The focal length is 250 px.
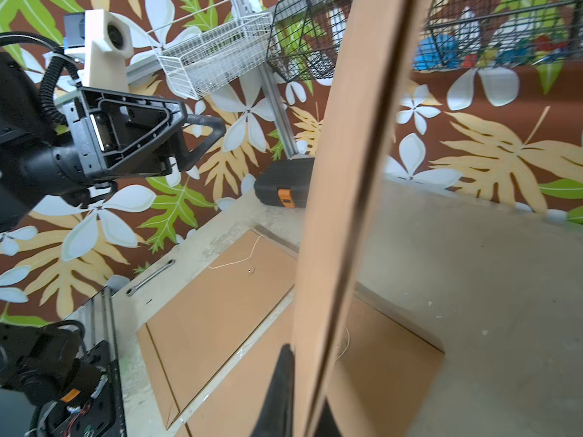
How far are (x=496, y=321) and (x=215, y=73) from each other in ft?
2.24

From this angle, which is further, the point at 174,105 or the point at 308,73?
the point at 308,73

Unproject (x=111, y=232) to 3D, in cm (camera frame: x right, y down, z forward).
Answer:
(-50.2, 3.7, 68.9)

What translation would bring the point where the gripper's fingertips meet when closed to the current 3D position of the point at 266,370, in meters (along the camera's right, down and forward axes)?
(-0.041, 0.178, 0.301)

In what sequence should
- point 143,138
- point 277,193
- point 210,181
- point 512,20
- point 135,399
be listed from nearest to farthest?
point 143,138 < point 512,20 < point 135,399 < point 277,193 < point 210,181

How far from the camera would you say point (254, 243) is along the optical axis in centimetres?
63.1

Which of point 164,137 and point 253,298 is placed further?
point 253,298

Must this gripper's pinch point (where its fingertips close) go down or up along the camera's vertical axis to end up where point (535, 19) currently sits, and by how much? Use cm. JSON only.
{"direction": "up", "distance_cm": 29.0}

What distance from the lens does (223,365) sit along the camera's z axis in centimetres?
42.8

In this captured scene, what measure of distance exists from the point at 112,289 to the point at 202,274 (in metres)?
0.33

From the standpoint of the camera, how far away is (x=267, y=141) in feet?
2.96

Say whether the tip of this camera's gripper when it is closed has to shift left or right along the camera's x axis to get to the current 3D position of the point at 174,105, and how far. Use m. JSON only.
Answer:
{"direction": "left", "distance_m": 0.110}

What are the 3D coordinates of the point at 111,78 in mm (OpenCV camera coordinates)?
(-172, -125, 235)

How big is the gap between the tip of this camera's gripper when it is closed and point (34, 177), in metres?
0.29

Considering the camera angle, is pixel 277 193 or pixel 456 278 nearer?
pixel 456 278

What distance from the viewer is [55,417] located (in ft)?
1.50

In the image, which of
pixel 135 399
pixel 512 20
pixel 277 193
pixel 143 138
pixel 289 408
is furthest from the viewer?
pixel 277 193

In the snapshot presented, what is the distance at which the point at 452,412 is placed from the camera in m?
0.29

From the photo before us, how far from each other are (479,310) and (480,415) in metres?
0.13

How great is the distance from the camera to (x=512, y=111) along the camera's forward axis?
0.39 metres

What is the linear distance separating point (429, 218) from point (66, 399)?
73.7 centimetres

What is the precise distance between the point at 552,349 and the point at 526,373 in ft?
0.15

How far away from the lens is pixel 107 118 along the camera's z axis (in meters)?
0.21

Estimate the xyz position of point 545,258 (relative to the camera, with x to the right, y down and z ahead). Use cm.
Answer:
(38.7, 5.7, 37.1)

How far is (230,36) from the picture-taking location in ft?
2.28

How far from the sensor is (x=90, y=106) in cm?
20.9

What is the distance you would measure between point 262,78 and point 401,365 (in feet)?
2.67
